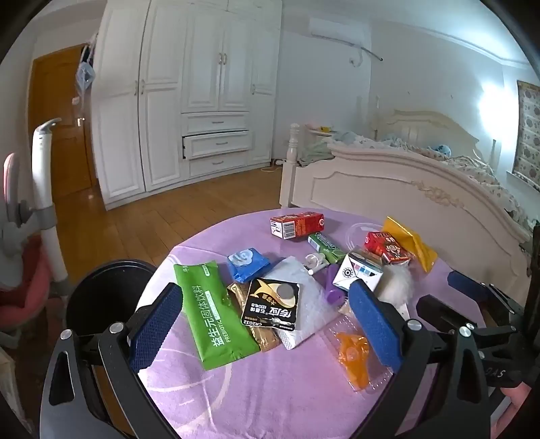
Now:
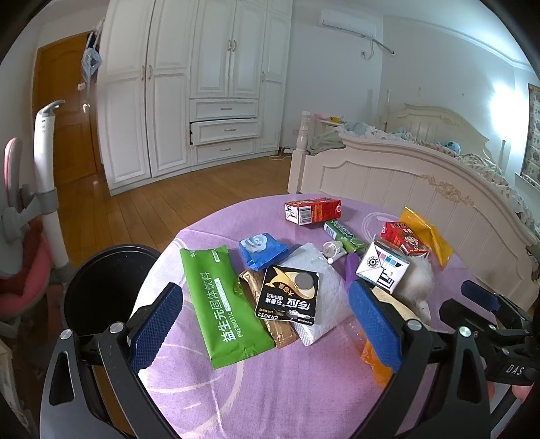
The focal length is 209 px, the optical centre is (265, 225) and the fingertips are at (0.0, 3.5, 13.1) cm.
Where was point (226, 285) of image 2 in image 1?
[215, 296]
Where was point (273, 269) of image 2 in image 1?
[257, 282]
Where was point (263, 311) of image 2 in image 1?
[248, 319]
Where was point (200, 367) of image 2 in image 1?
[193, 368]
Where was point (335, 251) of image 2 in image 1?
[317, 262]
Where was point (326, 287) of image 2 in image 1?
[307, 296]
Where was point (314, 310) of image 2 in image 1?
[294, 317]
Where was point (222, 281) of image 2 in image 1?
[212, 293]
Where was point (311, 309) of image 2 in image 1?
[292, 316]
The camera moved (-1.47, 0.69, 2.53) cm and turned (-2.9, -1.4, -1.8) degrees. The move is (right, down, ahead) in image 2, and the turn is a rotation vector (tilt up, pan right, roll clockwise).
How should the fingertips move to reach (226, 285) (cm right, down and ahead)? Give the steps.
Same point in image 1: (215, 296)
Lens distortion: small
With the camera's turn undone = (215, 296) rotated by (2.9, 1.4, 1.8) degrees = (219, 283)
Shift in x = 219 - 226 = -7 px, too small to triangulate
Depth: about 22.6 cm
Right of the camera: about -4.3 cm
Down from the camera: about 6.8 cm
Offset = (right, down, depth) - fingertips = (-4.3, 6.8, 22.6) - (0.0, 3.5, 13.1) = (-4.3, 3.3, 9.5) cm
Would closing now pinch that exact spot? no
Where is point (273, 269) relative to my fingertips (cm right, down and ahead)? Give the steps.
Same point in image 1: (257, 282)
Lens distortion: too large to triangulate
Depth: about 22.8 cm
Right of the camera = (x - centre x) * depth / focal length = (273 - 265) * 22.8 / 209 = 0.9 cm
Down from the camera = (y - centre y) * depth / focal length = (269 - 225) * 22.8 / 209 = 4.8 cm
Offset = (right, down, depth) - fingertips = (0.9, 4.8, 22.8) - (0.0, 3.5, 13.1) = (0.9, 1.3, 9.7) cm
Would closing now pinch that exact spot? no
